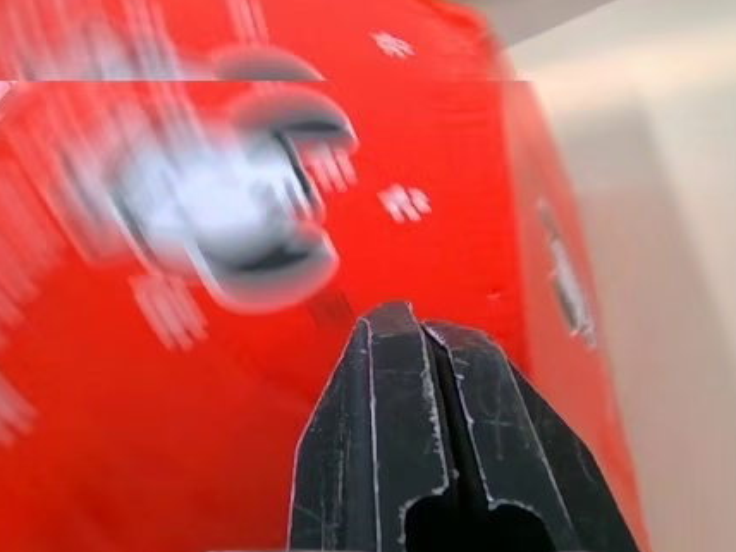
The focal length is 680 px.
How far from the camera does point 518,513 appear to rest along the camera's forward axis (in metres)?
0.062

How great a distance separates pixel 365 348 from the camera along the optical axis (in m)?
0.081

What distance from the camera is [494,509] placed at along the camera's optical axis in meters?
0.062

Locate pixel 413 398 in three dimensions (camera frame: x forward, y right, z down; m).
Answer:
(0.072, 0.005, 0.013)

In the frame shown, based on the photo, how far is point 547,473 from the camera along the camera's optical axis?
0.065 meters

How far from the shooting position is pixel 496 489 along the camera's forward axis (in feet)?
0.207

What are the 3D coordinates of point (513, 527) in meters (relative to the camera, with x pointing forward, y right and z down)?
(0.062, 0.014, 0.023)

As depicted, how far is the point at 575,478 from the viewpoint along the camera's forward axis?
0.066 meters

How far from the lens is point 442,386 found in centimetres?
7.8

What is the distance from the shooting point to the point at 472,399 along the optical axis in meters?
0.073

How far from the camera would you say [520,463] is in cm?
6.6

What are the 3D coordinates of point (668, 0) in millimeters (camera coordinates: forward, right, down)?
(310, 136, -124)
